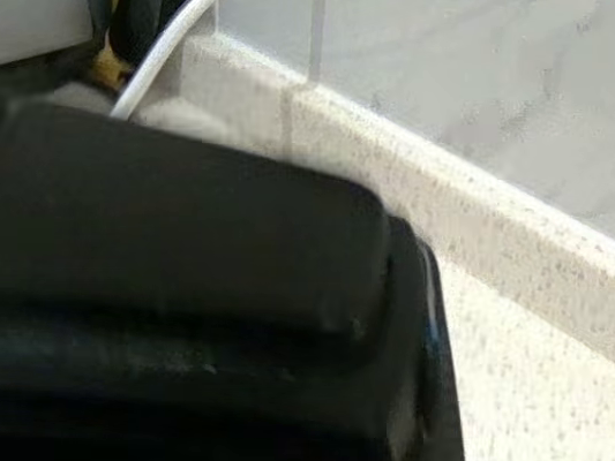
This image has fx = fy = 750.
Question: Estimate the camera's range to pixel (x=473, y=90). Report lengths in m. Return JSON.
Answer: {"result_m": 0.331}

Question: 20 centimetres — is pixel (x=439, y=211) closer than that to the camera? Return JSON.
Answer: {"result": false}

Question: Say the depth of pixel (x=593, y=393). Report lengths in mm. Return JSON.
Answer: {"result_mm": 293}

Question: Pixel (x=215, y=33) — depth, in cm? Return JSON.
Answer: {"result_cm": 42.9}

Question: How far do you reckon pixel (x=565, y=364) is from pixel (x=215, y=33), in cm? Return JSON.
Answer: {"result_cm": 26.2}

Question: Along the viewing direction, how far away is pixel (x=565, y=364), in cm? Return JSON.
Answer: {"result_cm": 30.5}

